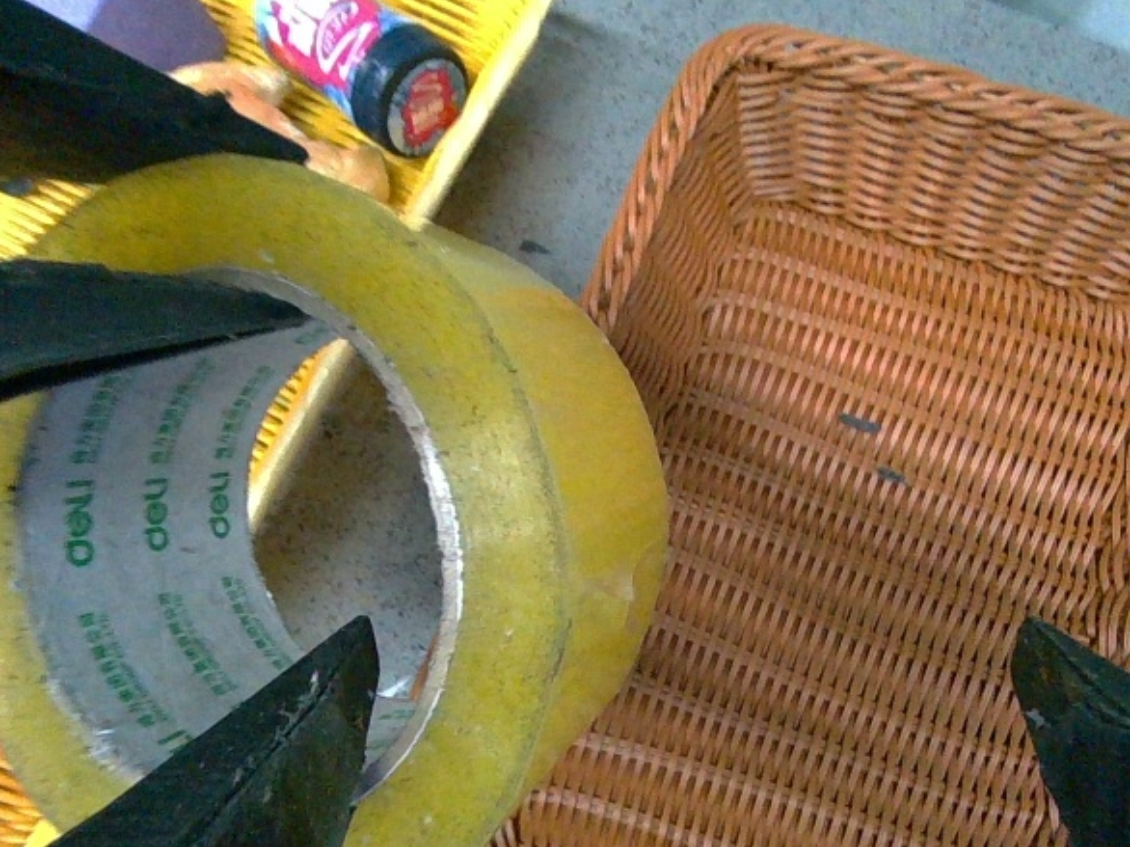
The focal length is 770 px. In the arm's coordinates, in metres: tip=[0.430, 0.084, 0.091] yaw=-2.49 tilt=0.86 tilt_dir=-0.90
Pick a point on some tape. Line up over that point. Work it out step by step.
Tape: pixel (143, 624)
Going straight down, the gripper lands at: (646, 695)
Offset right in the image ~ -0.096 m
Offset up in the image ~ 0.005 m
Image right, in the arm's axes = (cos(yaw), sin(yaw)) = (cos(-2.49), sin(-2.49)) = (-0.795, -0.606)
Image up, in the arm's axes = (-sin(yaw), cos(yaw)) = (0.606, -0.795)
Move = offset right * image right + offset up * image up = -0.096 * (-0.795, -0.606) + 0.005 * (0.606, -0.795) = (0.079, 0.054) m
New position = tip + move = (0.430, 0.084) + (0.079, 0.054) = (0.509, 0.138) m
Distance to move = sqrt(0.079**2 + 0.054**2) = 0.096 m
Already lined up (within 0.02 m)? 0.096 >= 0.02, so no
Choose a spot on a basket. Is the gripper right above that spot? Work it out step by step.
Basket: pixel (911, 300)
Going straight down, the gripper lands at: (646, 695)
Offset right in the image ~ 0.105 m
Offset up in the image ~ 0.155 m
Image right, in the arm's axes = (cos(yaw), sin(yaw)) = (cos(-2.49), sin(-2.49)) = (-0.795, -0.606)
Image up, in the arm's axes = (-sin(yaw), cos(yaw)) = (0.606, -0.795)
Move = offset right * image right + offset up * image up = 0.105 * (-0.795, -0.606) + 0.155 * (0.606, -0.795) = (0.010, -0.187) m
New position = tip + move = (0.430, 0.084) + (0.010, -0.187) = (0.440, -0.103) m
Distance to move = sqrt(0.010**2 + (-0.187)**2) = 0.187 m
Lined up (within 0.02 m)? 0.187 >= 0.02, so no
